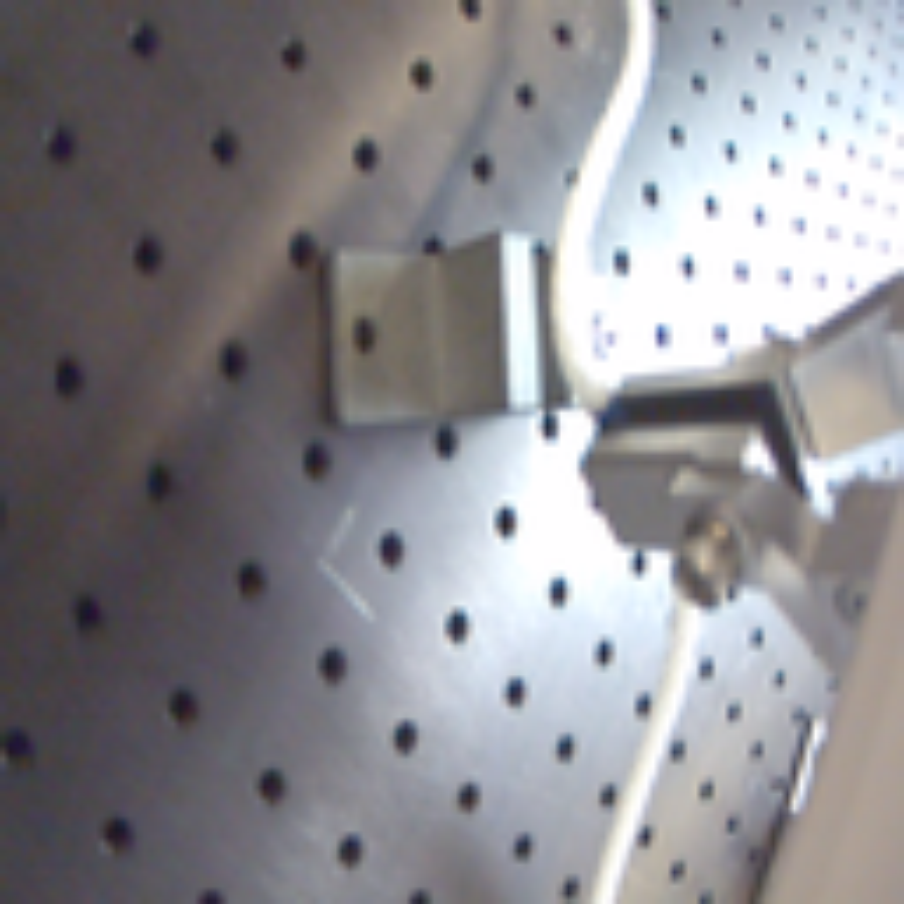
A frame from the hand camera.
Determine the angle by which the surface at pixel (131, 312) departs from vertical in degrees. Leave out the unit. 90
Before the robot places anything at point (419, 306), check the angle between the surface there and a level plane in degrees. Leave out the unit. 2
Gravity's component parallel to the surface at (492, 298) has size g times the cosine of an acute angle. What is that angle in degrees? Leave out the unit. 0
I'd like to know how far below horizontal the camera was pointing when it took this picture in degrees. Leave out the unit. 54
